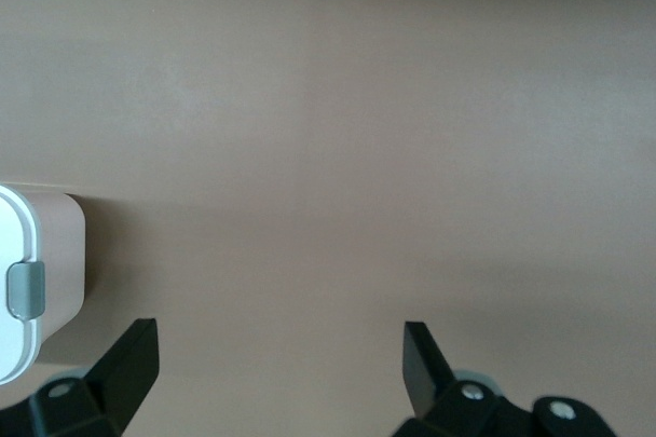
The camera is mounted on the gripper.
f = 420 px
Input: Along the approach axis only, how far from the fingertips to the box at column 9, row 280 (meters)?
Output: about 0.284 m
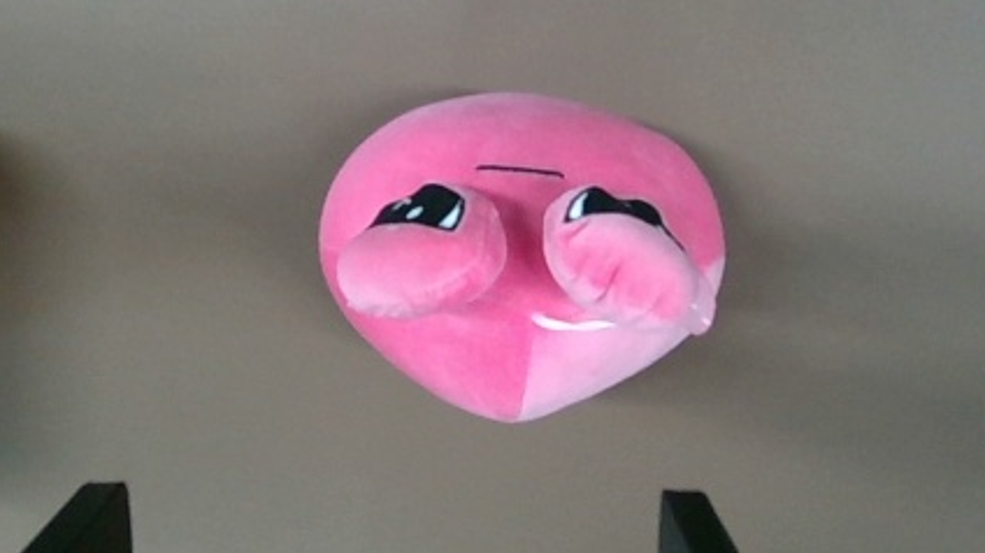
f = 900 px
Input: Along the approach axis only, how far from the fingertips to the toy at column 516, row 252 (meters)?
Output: about 0.167 m
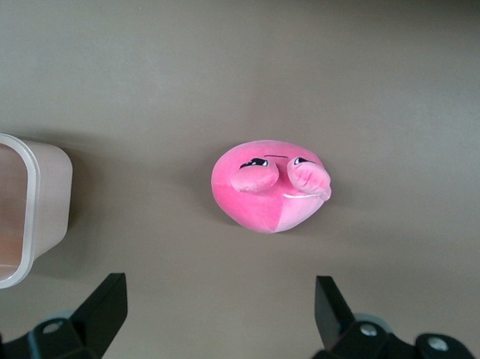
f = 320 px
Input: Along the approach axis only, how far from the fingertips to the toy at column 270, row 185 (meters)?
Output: about 0.239 m
